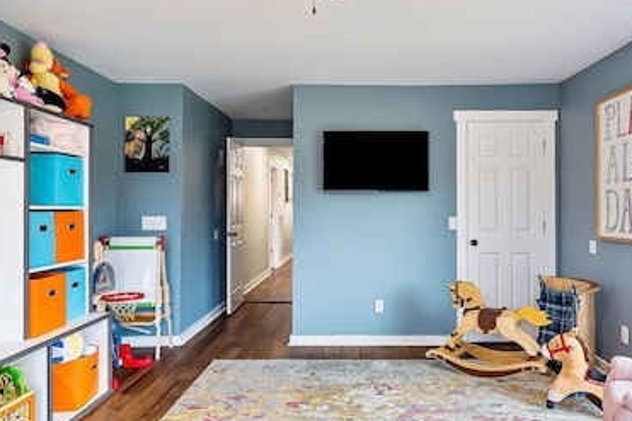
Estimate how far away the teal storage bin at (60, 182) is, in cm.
273.6
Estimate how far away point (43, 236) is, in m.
2.646
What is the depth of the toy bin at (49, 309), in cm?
264.3
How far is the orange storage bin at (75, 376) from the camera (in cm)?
277.3
